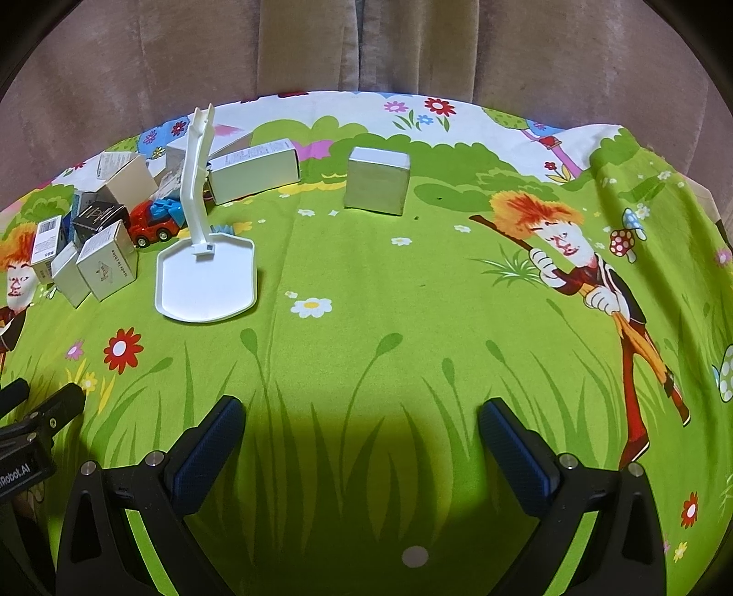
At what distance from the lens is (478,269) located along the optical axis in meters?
0.167

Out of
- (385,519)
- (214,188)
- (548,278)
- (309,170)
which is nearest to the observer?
(385,519)

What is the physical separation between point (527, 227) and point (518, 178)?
11.3cm

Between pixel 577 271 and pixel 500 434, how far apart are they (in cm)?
16.1

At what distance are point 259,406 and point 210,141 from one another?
0.483ft

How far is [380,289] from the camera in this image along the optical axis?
155 millimetres

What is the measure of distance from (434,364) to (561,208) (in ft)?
0.805

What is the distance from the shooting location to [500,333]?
138mm

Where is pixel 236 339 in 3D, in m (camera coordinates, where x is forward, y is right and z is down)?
(0.136, -0.064, 0.012)

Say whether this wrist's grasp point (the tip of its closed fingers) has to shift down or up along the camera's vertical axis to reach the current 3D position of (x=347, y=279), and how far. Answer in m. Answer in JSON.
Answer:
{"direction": "up", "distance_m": 0.057}

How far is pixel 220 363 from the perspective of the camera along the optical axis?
127 mm

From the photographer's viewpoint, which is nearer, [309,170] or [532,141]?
[309,170]

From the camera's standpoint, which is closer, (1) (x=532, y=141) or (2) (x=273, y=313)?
(2) (x=273, y=313)

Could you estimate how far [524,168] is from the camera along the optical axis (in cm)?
27.4

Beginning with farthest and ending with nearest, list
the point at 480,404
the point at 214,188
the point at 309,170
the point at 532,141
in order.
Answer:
the point at 532,141, the point at 309,170, the point at 214,188, the point at 480,404

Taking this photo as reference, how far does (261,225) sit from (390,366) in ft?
0.481

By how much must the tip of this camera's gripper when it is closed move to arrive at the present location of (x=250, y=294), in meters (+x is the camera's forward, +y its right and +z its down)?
(0.016, -0.061, -0.048)

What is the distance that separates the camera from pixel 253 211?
0.700ft

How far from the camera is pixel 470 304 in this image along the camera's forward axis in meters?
0.150

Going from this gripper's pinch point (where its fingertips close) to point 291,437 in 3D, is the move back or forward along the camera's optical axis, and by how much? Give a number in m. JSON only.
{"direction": "back", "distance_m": 0.023}

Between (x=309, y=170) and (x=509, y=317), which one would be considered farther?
(x=309, y=170)

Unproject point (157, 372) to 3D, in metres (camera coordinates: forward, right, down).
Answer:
(0.122, -0.111, 0.030)

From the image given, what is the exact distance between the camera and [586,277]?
0.542ft

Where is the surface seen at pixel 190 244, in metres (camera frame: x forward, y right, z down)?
(0.142, -0.102, -0.043)

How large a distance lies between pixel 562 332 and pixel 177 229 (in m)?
0.299

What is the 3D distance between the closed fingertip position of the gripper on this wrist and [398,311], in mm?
46

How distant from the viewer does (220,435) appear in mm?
87
